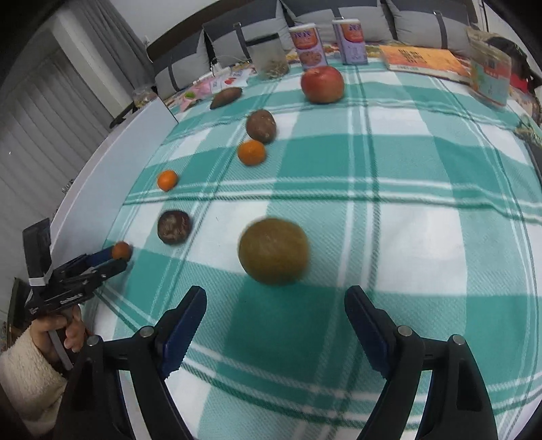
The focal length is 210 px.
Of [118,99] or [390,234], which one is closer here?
[390,234]

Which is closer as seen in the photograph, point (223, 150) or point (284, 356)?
point (284, 356)

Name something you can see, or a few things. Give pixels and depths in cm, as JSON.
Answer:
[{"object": "greenish-brown round fruit", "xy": [273, 250], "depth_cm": 13.1}]

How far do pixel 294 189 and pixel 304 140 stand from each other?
0.079 meters

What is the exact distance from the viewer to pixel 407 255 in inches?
5.16

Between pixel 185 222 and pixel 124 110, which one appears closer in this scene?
pixel 185 222

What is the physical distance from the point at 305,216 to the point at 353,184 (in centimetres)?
5.5

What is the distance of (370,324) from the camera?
76 mm

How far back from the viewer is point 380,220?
0.500ft

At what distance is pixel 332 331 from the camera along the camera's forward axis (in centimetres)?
12.5

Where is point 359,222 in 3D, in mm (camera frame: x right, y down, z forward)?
(69, -8, 158)

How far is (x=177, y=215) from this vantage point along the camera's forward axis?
212mm

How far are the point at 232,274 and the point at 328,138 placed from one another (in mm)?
183

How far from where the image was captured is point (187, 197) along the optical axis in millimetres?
255

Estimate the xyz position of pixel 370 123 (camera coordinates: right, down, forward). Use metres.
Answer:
(0.119, -0.136, 0.213)

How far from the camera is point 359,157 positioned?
19.2cm

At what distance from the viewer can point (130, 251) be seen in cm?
24.5

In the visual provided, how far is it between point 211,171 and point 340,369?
0.266m
